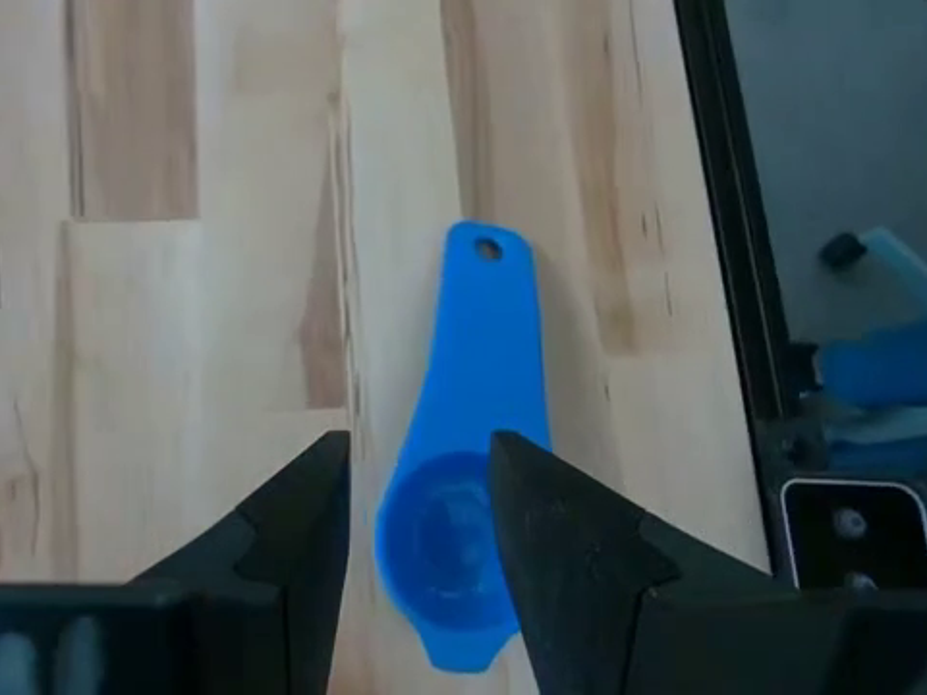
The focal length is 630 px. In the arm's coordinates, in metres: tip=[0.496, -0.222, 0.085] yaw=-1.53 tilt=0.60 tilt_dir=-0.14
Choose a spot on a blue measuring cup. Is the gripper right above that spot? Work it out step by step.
Blue measuring cup: at (437, 558)
Going straight down, the gripper lands at: (379, 477)
Error right in the picture ~ 0.018 m
Error up in the picture ~ -0.023 m
Picture right, in the arm's axes = (cos(yaw), sin(yaw)) = (cos(-1.53), sin(-1.53)) = (0.041, -0.999)
Picture up, in the arm's axes = (-sin(yaw), cos(yaw)) = (0.999, 0.041)
Move = error right * picture right + error up * picture up = 0.018 * (0.041, -0.999) + (-0.023) * (0.999, 0.041) = (-0.022, -0.019) m
Goal = tip + move = (0.496, -0.222) + (-0.022, -0.019) = (0.474, -0.241) m
Distance to move = sqrt((-0.022)**2 + (-0.019)**2) = 0.029 m
Lined up (within 0.02 m)? 0.029 >= 0.02, so no
